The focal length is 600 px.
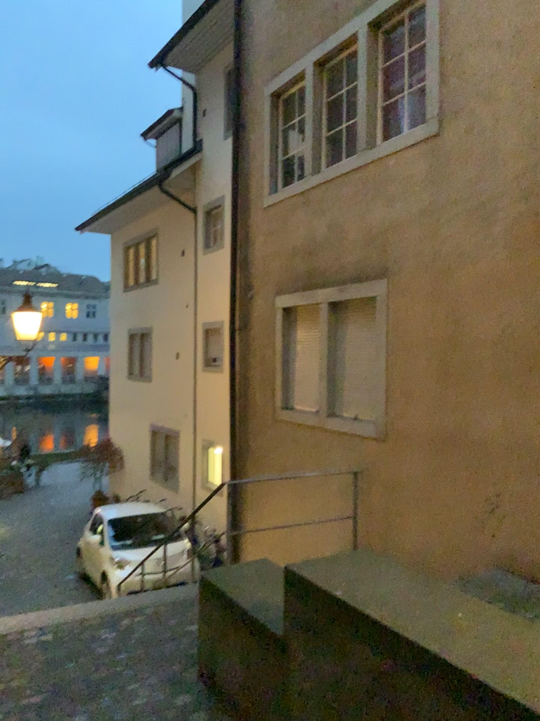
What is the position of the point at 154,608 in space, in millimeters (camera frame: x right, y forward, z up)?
(-897, 4695, -2007)

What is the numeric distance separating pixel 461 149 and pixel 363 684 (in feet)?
13.4

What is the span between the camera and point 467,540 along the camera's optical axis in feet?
15.8

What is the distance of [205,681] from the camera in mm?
3568

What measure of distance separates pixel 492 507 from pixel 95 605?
10.6 ft

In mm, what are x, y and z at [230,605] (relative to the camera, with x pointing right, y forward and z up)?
(-217, 3400, -1437)

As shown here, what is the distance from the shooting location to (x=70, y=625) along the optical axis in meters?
4.38

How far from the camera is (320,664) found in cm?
260

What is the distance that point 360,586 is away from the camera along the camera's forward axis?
255 centimetres

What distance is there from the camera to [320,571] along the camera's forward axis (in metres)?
2.74

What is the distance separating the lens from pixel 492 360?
4602 millimetres

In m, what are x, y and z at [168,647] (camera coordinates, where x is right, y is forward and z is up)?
(-0.67, 4.02, -1.98)

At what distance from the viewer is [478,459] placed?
4719mm

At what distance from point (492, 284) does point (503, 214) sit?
0.53 m

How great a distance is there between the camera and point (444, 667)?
2008mm
